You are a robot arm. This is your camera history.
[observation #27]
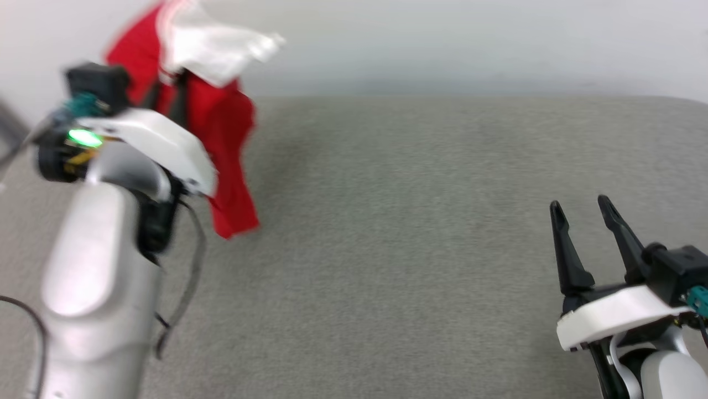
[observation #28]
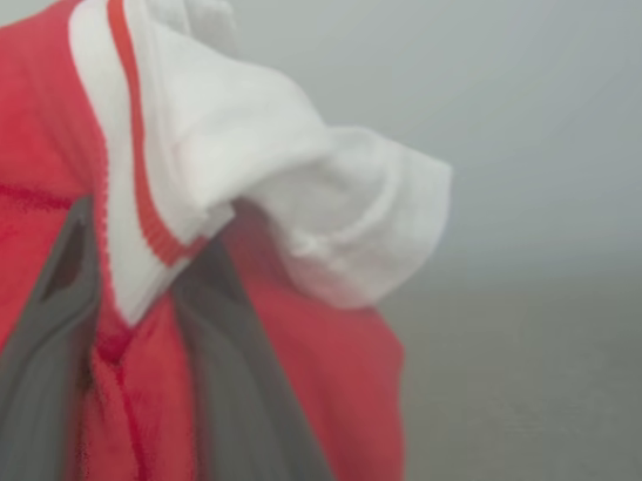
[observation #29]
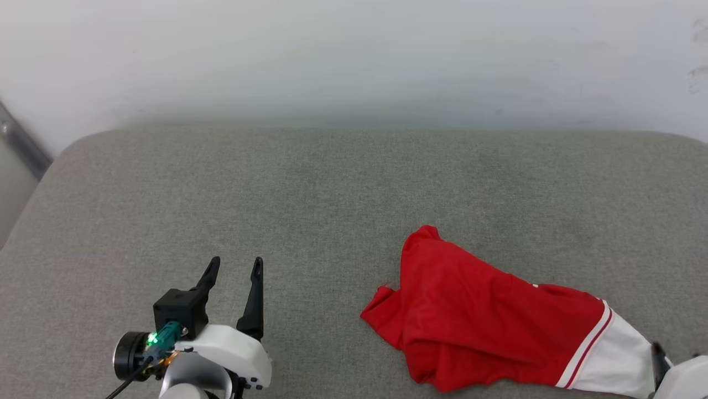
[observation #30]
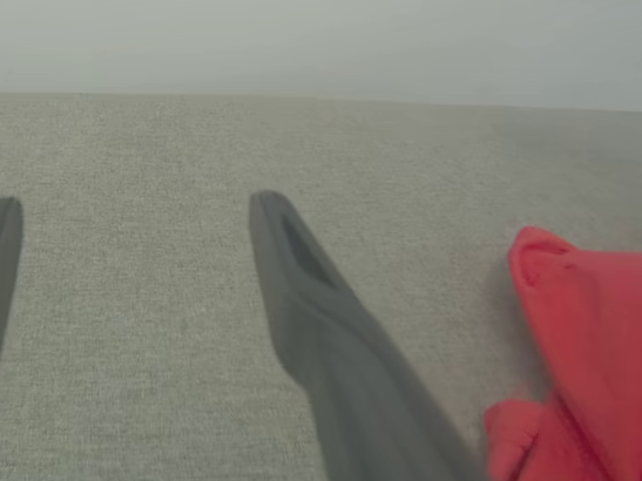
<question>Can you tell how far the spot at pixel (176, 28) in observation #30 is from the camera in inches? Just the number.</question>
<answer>23.0</answer>
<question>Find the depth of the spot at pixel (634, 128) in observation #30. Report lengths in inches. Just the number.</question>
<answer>21.9</answer>
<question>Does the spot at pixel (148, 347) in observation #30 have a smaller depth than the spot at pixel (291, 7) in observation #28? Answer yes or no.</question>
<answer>yes</answer>
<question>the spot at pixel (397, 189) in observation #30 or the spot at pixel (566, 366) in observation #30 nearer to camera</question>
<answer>spot at pixel (566, 366) in observation #30</answer>
